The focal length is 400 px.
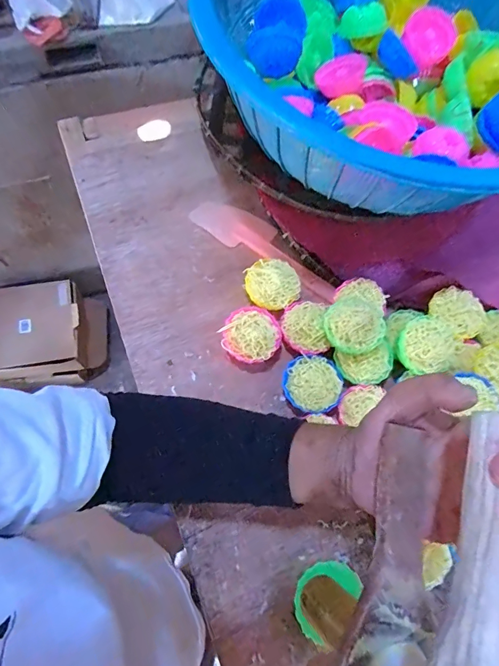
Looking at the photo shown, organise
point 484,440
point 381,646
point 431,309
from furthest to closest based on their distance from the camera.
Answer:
1. point 431,309
2. point 381,646
3. point 484,440

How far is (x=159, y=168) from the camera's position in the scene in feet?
1.687

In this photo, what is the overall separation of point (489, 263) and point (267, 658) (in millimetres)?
466

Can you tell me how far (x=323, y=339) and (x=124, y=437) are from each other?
219mm

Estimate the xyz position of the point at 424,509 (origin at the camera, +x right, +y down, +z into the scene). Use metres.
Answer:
(0.106, 0.107, 0.241)

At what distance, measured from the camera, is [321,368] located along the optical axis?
1.360 feet

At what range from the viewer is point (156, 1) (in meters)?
0.696

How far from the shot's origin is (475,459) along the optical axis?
0.190 meters

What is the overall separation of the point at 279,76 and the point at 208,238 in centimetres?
19.5

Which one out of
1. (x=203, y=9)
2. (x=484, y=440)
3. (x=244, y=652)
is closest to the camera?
(x=484, y=440)

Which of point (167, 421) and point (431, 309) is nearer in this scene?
point (167, 421)

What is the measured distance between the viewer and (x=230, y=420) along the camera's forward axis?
323mm

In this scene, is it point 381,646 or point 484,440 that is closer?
point 484,440

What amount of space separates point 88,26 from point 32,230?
53.1cm

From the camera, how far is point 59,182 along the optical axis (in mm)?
955

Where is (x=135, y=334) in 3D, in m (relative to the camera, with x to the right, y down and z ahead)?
(-0.125, 0.001, 0.434)

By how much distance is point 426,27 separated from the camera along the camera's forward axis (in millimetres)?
457

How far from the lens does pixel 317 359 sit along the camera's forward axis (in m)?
0.419

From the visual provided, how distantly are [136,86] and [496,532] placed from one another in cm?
92.8

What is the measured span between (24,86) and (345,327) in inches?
31.00

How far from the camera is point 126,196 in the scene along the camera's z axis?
1.632 ft

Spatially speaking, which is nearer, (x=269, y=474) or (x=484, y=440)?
(x=484, y=440)

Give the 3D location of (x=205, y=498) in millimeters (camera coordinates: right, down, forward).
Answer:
(-35, 131, 314)
